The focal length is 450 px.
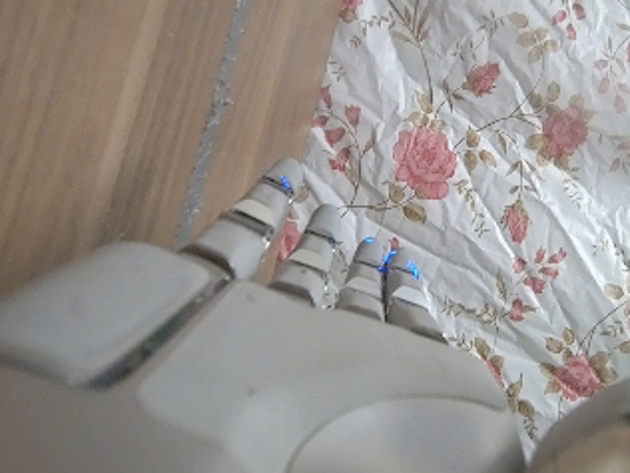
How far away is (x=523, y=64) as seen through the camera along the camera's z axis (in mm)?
486

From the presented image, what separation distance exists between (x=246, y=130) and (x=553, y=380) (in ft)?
1.449

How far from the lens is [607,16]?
1.533 ft

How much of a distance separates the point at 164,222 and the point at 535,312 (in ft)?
1.395

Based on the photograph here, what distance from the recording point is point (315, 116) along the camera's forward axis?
0.533 metres

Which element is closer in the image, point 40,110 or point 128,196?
point 40,110

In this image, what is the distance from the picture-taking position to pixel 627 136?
46.9 centimetres

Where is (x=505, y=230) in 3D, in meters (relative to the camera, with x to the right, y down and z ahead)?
(0.230, -0.006, 0.502)

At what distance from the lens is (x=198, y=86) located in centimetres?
25.2

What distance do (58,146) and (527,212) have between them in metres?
0.470

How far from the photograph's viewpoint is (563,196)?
1.622 ft

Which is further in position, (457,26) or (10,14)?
(457,26)

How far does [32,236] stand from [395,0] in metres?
0.470

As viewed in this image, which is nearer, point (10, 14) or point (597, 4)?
point (10, 14)

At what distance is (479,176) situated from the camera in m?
0.509

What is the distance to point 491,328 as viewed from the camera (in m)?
0.510

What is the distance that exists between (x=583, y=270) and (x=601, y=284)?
27 mm

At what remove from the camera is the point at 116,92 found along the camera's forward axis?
19.2 cm

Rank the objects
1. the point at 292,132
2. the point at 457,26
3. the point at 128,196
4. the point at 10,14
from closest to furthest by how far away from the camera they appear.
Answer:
the point at 10,14, the point at 128,196, the point at 292,132, the point at 457,26

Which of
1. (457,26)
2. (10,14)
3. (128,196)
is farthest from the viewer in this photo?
(457,26)

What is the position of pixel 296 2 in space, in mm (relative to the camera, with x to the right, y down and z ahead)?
(-12, -174, 363)

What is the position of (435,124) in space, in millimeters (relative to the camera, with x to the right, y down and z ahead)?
(148, -126, 518)

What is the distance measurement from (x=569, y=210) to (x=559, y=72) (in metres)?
0.156
